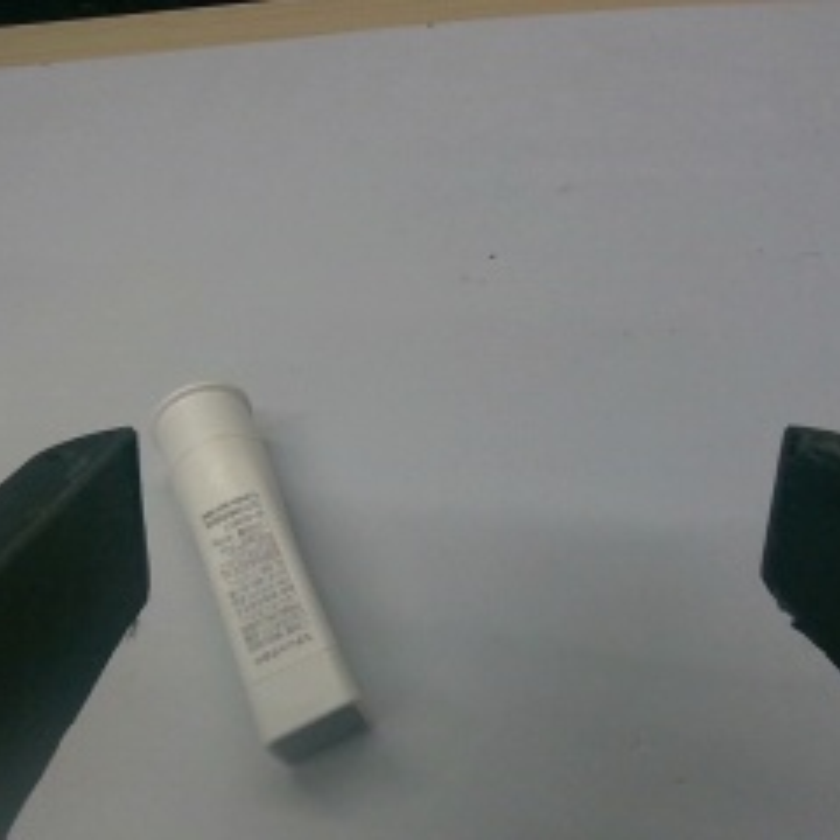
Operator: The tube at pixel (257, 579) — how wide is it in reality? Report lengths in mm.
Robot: roughly 19 millimetres
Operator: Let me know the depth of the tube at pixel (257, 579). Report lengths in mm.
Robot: It's roughly 158 millimetres from the lens.
